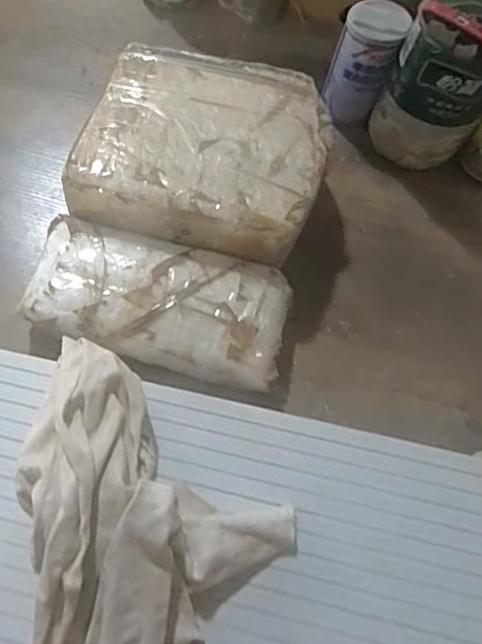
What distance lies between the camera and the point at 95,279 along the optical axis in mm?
454

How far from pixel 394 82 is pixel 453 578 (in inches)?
17.05

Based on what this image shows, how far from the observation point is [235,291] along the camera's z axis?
1.537 feet

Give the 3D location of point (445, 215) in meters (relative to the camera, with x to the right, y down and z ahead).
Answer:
(0.217, -0.120, 0.595)

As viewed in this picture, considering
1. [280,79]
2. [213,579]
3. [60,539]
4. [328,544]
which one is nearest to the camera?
[60,539]

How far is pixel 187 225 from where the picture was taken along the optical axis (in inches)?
18.21

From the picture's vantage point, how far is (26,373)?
381 millimetres

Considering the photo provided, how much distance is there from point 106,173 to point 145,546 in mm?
303

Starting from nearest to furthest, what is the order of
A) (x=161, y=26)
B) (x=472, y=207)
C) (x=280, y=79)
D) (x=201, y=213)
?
(x=201, y=213) → (x=280, y=79) → (x=472, y=207) → (x=161, y=26)

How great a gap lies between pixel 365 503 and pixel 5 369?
0.885 ft

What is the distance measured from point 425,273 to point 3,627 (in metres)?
0.472

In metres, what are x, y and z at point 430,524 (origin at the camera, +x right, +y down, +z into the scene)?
(0.120, 0.128, 0.386)

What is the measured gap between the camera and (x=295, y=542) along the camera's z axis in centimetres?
36.1

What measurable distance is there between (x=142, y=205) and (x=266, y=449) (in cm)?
22.7

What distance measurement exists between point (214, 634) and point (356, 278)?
342 mm

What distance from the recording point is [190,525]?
1.119 ft

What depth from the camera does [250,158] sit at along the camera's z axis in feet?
1.542

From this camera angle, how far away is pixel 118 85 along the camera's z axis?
48.6 cm

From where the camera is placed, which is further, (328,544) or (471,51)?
(471,51)

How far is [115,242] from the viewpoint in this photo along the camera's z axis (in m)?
0.469

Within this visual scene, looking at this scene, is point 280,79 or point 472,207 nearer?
point 280,79

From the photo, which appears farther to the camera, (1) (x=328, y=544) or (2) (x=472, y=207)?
(2) (x=472, y=207)

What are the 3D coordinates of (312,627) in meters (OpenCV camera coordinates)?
(0.039, 0.180, 0.352)
